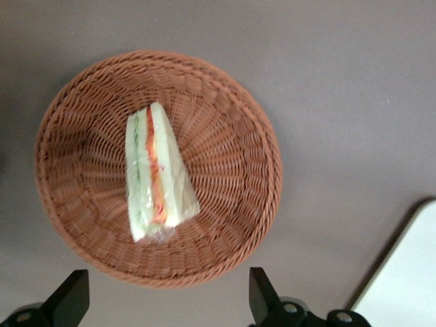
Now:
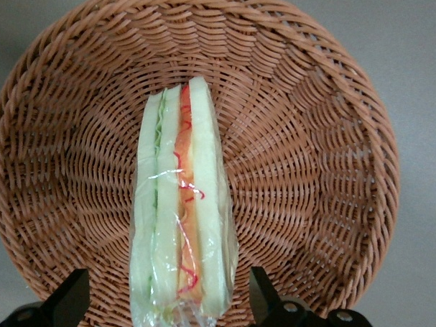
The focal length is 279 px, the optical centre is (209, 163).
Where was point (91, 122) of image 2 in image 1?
[94, 137]
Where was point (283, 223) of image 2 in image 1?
[225, 186]
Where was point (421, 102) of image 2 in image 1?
[298, 98]
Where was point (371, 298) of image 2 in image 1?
[295, 230]
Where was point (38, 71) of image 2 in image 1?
[61, 111]
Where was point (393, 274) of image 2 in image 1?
[306, 211]
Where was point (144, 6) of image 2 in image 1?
[118, 68]
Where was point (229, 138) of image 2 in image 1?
[181, 136]
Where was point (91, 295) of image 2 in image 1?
[108, 250]
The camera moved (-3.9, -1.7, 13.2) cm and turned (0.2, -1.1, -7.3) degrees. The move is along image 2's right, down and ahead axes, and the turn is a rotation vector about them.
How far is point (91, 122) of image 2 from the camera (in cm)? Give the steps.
In image 1: (94, 137)
Lens distortion: small
With the camera's turn undone = (94, 137) rotated by (-0.2, 1.1, 7.3) degrees = (104, 124)
Disparity in x = 104 - 91 = 13 px
Pixels from centre = 104 - 209 = -105 px
Depth = (focal length * move right - pixels from centre * move ahead) / disparity = (279 * (-3.9) - (-105) * 13.2) / 13 = (-1088.1 - (-1386)) / 13 = 297.9 / 13 = 22.9 cm
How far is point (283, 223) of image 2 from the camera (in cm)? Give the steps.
In image 1: (225, 186)
Lens distortion: small
With the camera's turn undone = (225, 186) rotated by (-0.2, 1.1, 7.3) degrees = (227, 189)
Disparity in x = 227 - 283 = -56 px
Pixels from centre = 227 - 209 = 18 px
Depth = (focal length * move right - pixels from centre * move ahead) / disparity = (279 * (-3.9) - 18 * 13.2) / (-56) = (-1088.1 - 237.6) / (-56) = -1325.7 / (-56) = 23.7 cm
